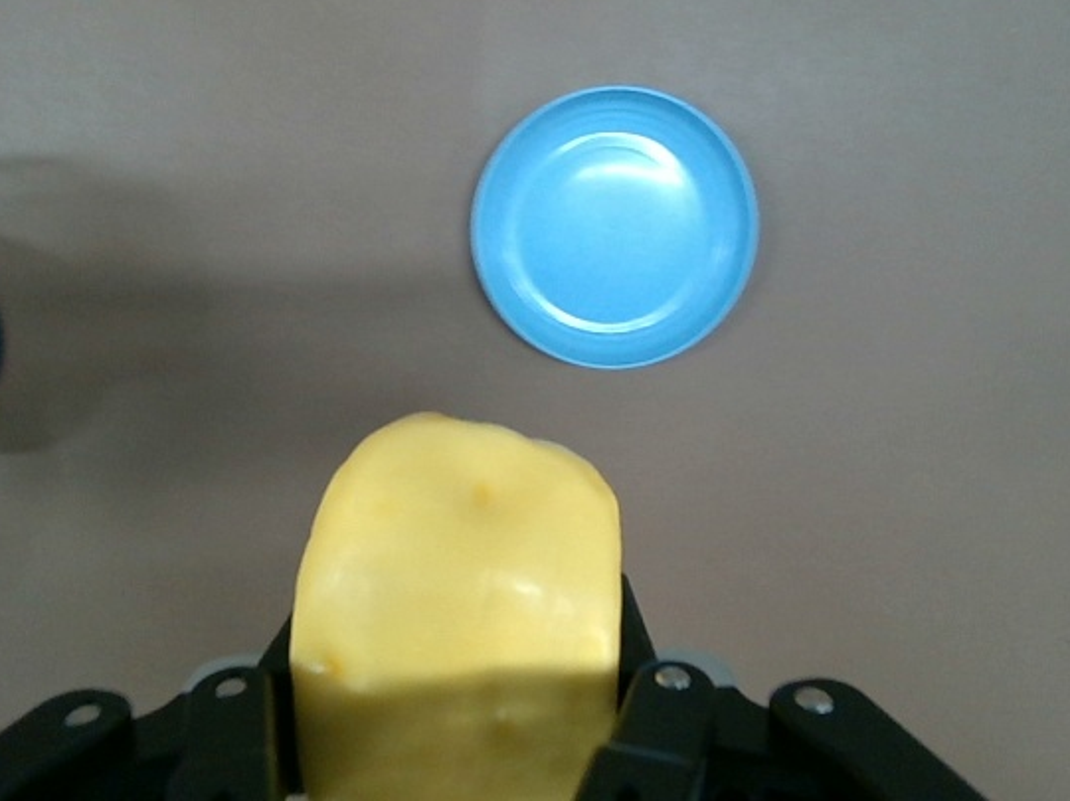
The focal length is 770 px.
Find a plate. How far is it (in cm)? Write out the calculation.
Position in the image: (616, 206)
Edges: (471, 227), (758, 227)
Span in pixels = 758 - 471 = 287 px
True span ≈ 20.2 cm
Depth = focal length · true span / span in pixels = 770 · 20.2 / 287 = 54.2 cm
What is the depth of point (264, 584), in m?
0.622
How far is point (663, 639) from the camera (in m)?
0.618
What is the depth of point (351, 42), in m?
0.538
